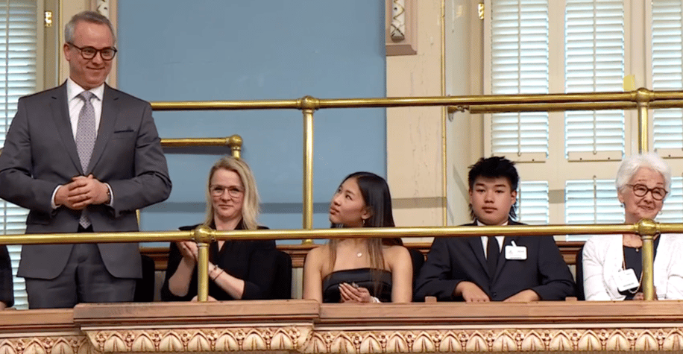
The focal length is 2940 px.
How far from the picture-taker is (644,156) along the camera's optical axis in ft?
36.6

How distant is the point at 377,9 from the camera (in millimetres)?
13896

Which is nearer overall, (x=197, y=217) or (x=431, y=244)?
(x=431, y=244)

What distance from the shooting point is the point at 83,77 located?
10787mm

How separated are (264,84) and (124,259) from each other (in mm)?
3792

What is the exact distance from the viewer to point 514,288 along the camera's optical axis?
1089 cm

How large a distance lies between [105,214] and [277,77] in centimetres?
372

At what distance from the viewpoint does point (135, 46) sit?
14153 mm

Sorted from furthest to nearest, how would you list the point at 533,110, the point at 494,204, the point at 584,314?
the point at 533,110 > the point at 494,204 > the point at 584,314

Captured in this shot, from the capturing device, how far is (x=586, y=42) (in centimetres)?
1502

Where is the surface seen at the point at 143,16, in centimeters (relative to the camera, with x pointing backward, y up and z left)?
(-1422, 78, 96)

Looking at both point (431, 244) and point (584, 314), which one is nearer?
point (584, 314)

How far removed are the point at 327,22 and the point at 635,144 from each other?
179cm

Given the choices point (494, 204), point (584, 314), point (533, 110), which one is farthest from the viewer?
point (533, 110)

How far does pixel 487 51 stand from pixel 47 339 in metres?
5.80

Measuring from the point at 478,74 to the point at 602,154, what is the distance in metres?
0.82

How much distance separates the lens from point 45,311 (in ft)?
31.8

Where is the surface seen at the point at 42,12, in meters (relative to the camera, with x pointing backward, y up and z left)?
(-15.47, 0.87, 1.57)

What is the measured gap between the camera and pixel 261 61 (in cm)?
1406

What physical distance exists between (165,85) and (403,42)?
1229mm

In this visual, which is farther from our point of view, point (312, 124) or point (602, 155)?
point (602, 155)

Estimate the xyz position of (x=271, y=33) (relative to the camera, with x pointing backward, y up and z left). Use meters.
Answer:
(-14.09, 0.69, 0.33)

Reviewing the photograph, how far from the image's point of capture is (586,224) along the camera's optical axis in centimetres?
941
